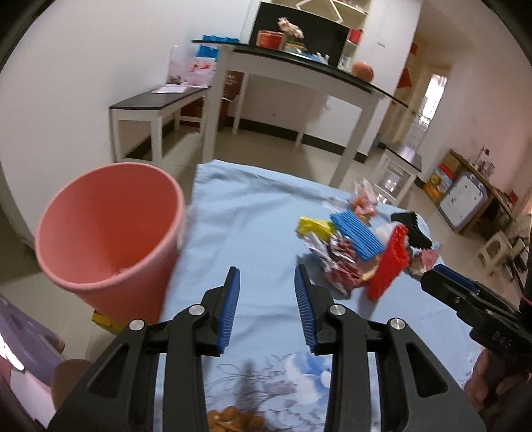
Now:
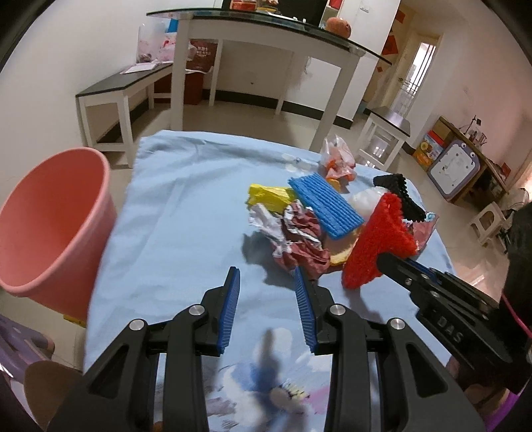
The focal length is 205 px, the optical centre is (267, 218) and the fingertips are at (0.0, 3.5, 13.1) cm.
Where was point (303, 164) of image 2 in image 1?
[336, 201]
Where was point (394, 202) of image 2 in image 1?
[404, 232]
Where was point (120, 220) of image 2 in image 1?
[193, 236]
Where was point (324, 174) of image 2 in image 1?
[353, 211]
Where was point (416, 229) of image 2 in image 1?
[424, 256]
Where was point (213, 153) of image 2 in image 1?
[265, 186]
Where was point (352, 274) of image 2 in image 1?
[375, 288]
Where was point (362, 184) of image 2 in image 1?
[381, 219]
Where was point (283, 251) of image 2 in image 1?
[332, 268]
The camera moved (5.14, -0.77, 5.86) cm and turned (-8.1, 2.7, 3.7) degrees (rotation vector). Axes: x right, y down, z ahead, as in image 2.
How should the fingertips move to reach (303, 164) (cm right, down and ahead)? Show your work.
In image 1: (336, 201)
Lens distortion: too large to triangulate
Estimated depth ≈ 30.2 cm
Right of the camera ≈ 5.5 cm
Down from the camera ≈ -8.2 cm
Offset = (right, down, depth) − fingertips = (5.5, -8.2, 30.2) − (0.0, 3.5, 13.1) = (5.5, -11.7, 17.1) cm
Would the fingertips close on that exact spot? no
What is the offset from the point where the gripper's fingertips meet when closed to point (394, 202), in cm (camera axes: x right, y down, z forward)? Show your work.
In image 1: (404, 232)
Lens distortion: too large to triangulate
Estimated depth ≈ 15.7 cm
Right of the camera ≈ 11.3 cm
Down from the camera ≈ -1.5 cm
Offset = (right, down, depth) − fingertips = (11.3, -1.5, 15.7) − (0.0, 3.5, 13.1) = (11.3, -5.0, 2.6) cm
Would the fingertips close on that exact spot? no
